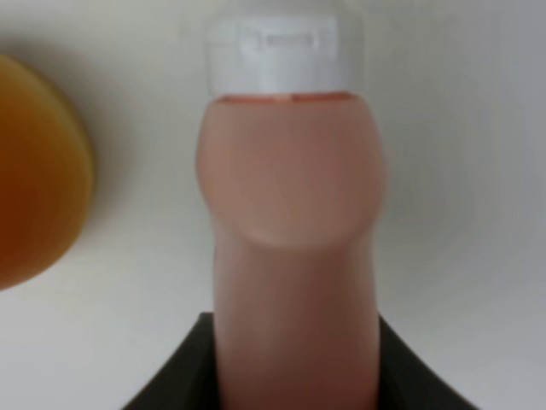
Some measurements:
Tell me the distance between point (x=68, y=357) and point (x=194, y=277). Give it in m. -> roughly 0.063 m
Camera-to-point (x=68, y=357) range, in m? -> roughly 0.097 m
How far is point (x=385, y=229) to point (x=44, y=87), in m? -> roughly 0.100 m
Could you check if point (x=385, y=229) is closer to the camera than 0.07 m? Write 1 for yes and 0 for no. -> 0
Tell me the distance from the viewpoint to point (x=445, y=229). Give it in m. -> roughly 0.152 m
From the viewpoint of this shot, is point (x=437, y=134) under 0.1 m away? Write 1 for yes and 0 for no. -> 0
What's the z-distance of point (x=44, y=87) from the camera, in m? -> roughly 0.131 m
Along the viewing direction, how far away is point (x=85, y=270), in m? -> roughly 0.158 m
